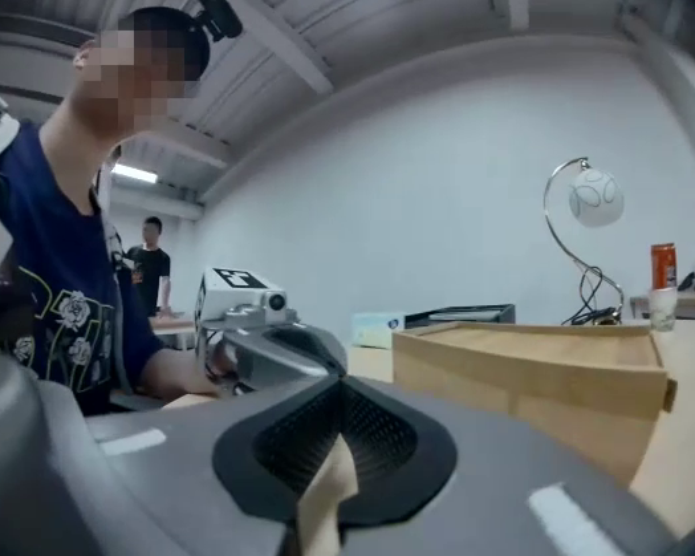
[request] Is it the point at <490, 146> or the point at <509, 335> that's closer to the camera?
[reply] Pretty sure it's the point at <509, 335>.
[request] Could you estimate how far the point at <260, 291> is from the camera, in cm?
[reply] The depth is 21.3 centimeters.
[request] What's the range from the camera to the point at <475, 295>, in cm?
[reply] It's about 94.9 centimeters away.
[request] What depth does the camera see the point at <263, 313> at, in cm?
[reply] 19.8 centimeters, roughly.
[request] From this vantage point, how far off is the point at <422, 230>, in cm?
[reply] Looks like 109.7 centimeters.
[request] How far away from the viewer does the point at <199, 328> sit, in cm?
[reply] That's 17.1 centimeters.
